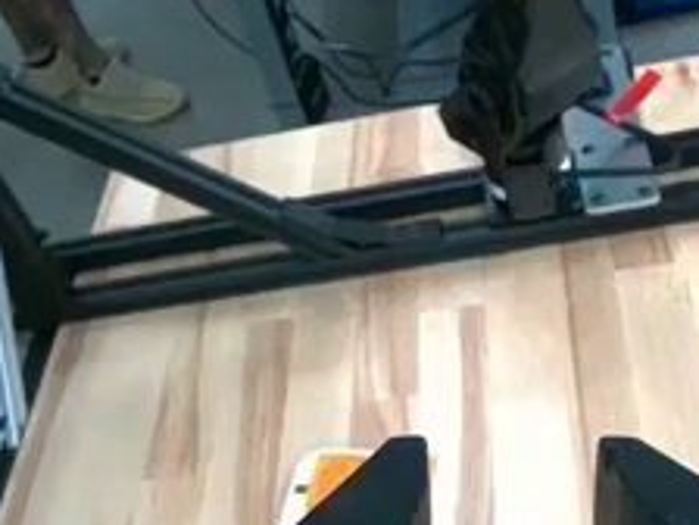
[INFO] viewer distance to point (466, 373): 63.3 cm
[INFO] camera-to-point (301, 32) distance: 197.8 cm
[INFO] point (229, 364) depth value: 69.6 cm
[INFO] direct distance point (485, 289)–point (301, 32): 138.6 cm
[INFO] depth of point (251, 385): 67.6 cm
[INFO] farther from lens, point (419, 273) or point (659, 495): point (419, 273)
[INFO] point (485, 289) observed depth: 68.1 cm
